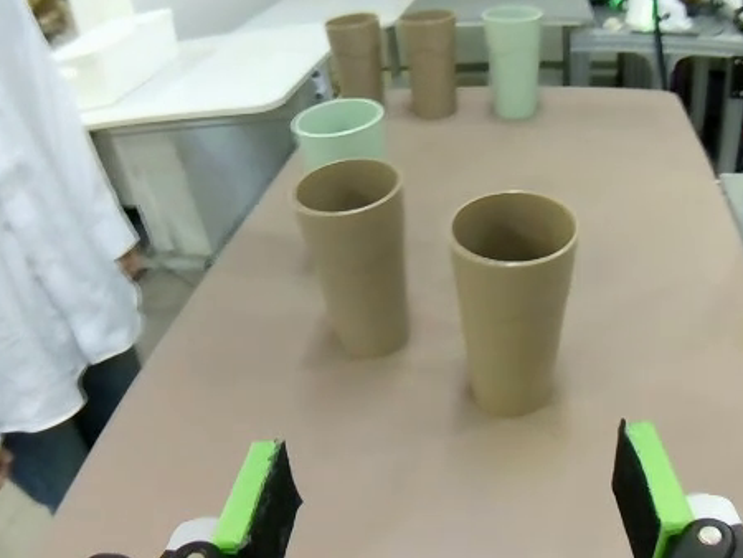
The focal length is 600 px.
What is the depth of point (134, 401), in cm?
52.4
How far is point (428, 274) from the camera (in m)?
0.620
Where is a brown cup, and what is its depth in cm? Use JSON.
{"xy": [430, 33], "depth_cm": 83.7}
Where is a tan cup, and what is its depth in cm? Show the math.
Position in the image: (514, 236)
Opposite edges: (515, 192), (515, 415)
Size in the image = 415 − 192 = 223 px
Physical size ≈ 17.3 cm
Distance from the camera = focal length × physical size / size in the image = 600 × 17.3 / 223 = 46.5 cm
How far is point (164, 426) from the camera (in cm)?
49.6
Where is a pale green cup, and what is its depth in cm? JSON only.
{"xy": [514, 27], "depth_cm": 79.6}
